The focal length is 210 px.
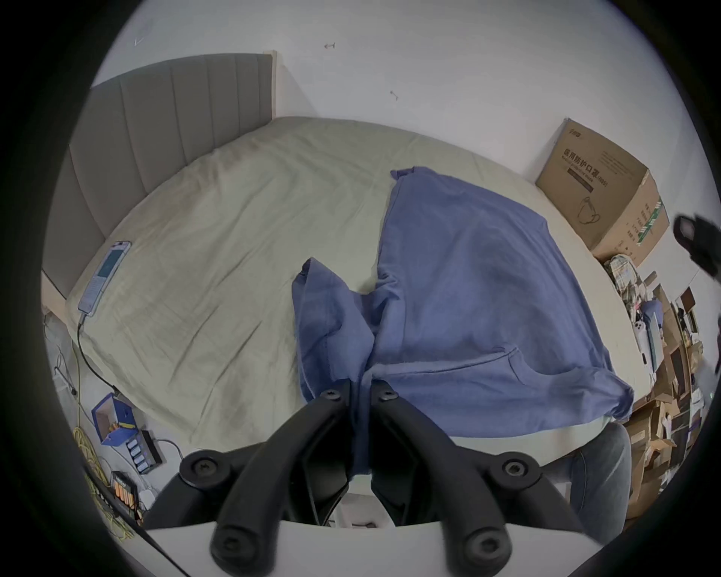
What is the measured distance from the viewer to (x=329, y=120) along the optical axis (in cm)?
78.7

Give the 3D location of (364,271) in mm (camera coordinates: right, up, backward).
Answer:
(4, 22, -255)

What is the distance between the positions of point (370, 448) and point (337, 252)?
22.5 cm

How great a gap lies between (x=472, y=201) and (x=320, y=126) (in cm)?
68.2

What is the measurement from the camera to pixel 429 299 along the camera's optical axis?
0.768ft

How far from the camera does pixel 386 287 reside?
8.80 inches

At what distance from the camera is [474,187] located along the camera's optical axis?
452 mm

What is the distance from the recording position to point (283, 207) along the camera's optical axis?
1.019 feet

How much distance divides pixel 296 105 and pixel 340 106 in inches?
9.07

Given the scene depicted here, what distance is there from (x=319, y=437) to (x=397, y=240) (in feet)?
0.882

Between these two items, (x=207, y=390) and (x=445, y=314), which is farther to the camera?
(x=445, y=314)

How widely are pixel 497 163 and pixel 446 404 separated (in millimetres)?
1186

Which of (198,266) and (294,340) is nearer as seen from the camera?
(294,340)

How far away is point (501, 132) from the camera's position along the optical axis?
74.3 centimetres

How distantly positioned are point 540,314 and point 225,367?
400 mm

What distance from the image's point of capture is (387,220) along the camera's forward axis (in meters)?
0.319

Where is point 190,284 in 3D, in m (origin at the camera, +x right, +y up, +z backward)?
(-0.207, 0.006, -0.205)

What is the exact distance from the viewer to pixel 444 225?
32.9 cm

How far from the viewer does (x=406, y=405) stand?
77mm

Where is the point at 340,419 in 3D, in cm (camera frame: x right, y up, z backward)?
(-0.8, -5.0, -7.2)

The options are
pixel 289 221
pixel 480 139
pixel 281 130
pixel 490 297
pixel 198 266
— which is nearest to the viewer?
pixel 198 266

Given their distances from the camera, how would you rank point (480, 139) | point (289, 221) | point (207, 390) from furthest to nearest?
point (480, 139), point (289, 221), point (207, 390)

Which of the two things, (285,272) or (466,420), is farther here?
(285,272)
